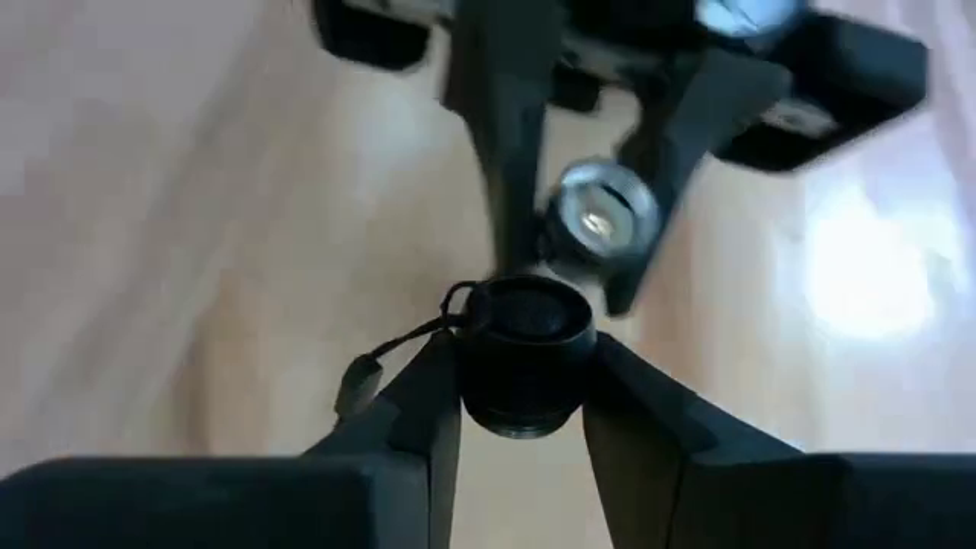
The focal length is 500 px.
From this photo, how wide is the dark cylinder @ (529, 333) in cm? 2.4 cm
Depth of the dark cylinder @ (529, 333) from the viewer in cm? 9.1 cm
